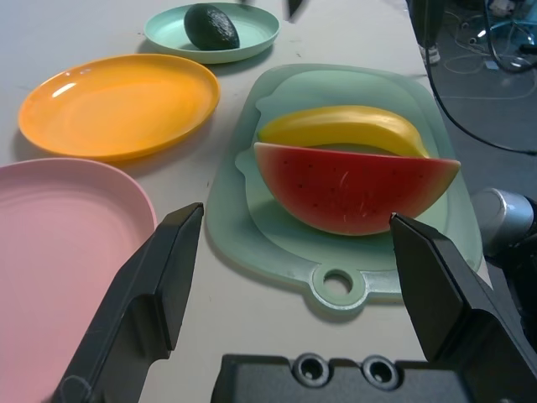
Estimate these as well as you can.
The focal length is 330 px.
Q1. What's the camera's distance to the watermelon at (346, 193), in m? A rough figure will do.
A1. Roughly 0.21 metres.

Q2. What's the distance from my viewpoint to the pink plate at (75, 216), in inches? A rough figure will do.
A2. 10 inches or so.

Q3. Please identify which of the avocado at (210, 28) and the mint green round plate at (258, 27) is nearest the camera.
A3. The avocado sits closer.

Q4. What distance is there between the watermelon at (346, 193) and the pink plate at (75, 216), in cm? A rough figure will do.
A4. I get 20 centimetres.

